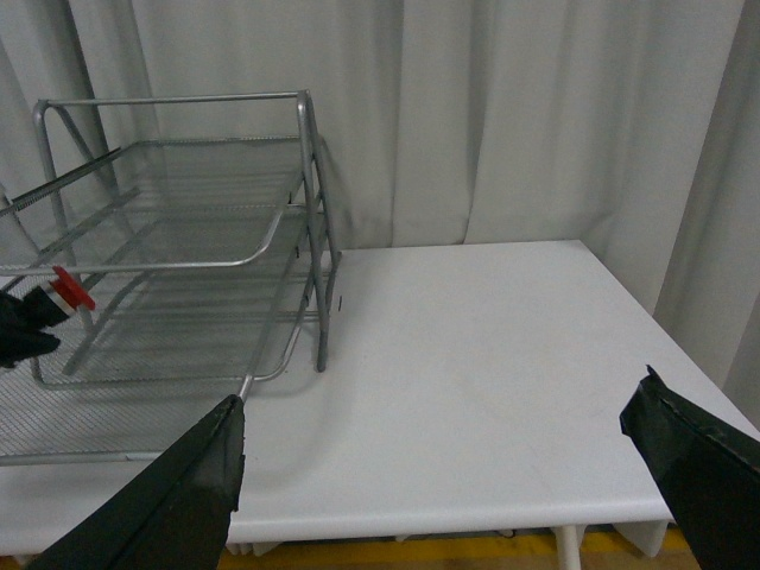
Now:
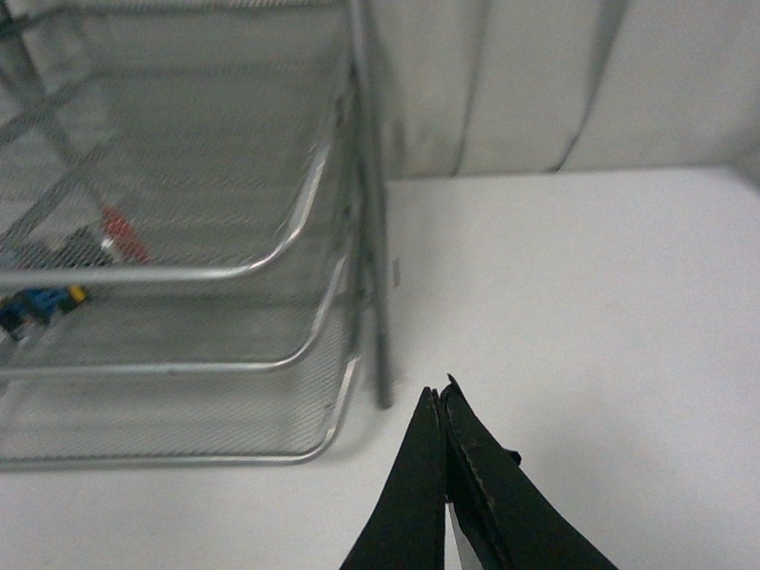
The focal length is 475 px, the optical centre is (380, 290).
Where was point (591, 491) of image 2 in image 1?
[439, 411]
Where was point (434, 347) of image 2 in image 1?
[358, 344]
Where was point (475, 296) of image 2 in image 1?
[391, 317]
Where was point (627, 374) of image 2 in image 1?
[479, 357]
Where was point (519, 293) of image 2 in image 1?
[421, 316]
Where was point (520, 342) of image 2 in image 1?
[415, 341]
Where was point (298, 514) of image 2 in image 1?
[262, 424]
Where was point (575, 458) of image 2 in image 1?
[434, 397]
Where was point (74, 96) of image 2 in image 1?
[136, 193]
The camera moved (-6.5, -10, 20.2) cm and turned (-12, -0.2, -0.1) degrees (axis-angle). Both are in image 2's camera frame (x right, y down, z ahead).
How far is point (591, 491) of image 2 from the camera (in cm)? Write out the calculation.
Match in image 1: (439, 411)
Lens distortion: small
Without the rotation = (439, 411) rotated by (12, 0.2, 0.1) degrees = (439, 309)
Shift in y = 309 - 491 = -182 px
Pixels from centre = 309 - 290 = 19 px
Depth = (focal length * move down - pixels from centre * move ahead) / shift = (475 * (-10) - 19 * 20.2) / (-182) = (-4750 - 383.8) / (-182) = -5133.8 / (-182) = 28.2 cm
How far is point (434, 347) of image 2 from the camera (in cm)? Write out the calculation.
Match in image 1: (358, 344)
Lens distortion: small
Without the rotation = (358, 344) rotated by (12, 0.2, 0.1) degrees = (360, 244)
Shift in y = 244 - 347 = -103 px
Pixels from centre = 244 - 290 = -46 px
Depth = (focal length * move down - pixels from centre * move ahead) / shift = (475 * (-10) - (-46) * 20.2) / (-103) = (-4750 - (-929.2)) / (-103) = -3820.8 / (-103) = 37.1 cm
